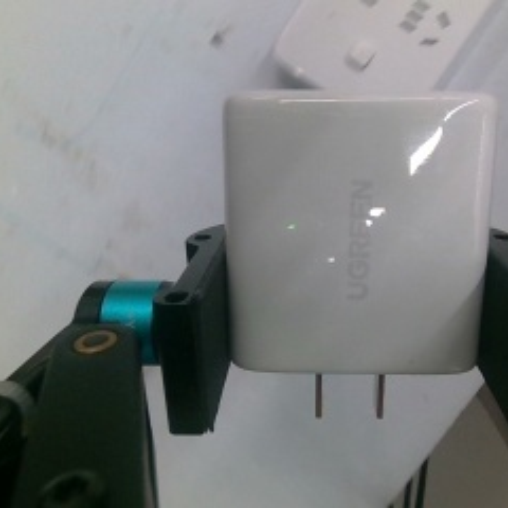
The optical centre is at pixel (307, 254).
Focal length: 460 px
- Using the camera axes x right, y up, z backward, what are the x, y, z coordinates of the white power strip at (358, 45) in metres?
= (0.028, 0.113, -0.248)
